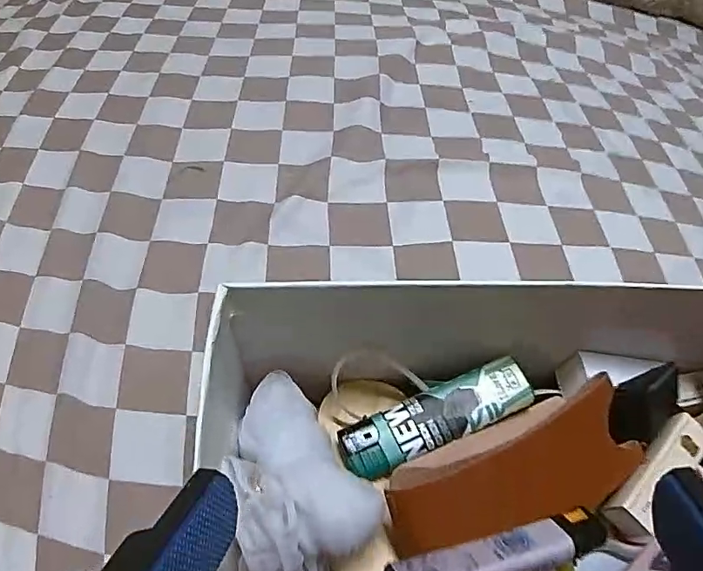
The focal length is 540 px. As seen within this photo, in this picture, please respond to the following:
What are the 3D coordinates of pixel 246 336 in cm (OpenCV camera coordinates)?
(-3.8, 1.7, 18.8)

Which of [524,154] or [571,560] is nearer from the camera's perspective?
[571,560]

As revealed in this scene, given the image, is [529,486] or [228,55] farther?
[228,55]

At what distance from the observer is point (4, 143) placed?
362mm

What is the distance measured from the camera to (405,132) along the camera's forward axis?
40.3cm

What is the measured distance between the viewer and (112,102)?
40.4cm

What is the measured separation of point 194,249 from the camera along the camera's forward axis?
0.323 metres

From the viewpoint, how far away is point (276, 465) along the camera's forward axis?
0.165 meters

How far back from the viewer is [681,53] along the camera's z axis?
59.8 centimetres

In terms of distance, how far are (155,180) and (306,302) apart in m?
0.229

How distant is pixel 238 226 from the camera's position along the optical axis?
0.336 meters

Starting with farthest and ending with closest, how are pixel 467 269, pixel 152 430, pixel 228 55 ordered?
1. pixel 228 55
2. pixel 467 269
3. pixel 152 430

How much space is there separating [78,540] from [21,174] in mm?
269

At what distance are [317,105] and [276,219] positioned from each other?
0.127m

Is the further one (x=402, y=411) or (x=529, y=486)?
(x=402, y=411)

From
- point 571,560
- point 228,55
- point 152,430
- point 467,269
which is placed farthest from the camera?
point 228,55

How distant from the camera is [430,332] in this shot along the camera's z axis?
0.194m

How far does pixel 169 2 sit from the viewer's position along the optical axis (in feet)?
1.726

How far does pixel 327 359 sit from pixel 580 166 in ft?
1.005

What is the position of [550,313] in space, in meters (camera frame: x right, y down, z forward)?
(0.075, 0.010, 0.192)

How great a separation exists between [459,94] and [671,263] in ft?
0.758

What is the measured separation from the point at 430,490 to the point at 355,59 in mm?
407

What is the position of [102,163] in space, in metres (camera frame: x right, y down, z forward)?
(-0.187, -0.091, 0.360)
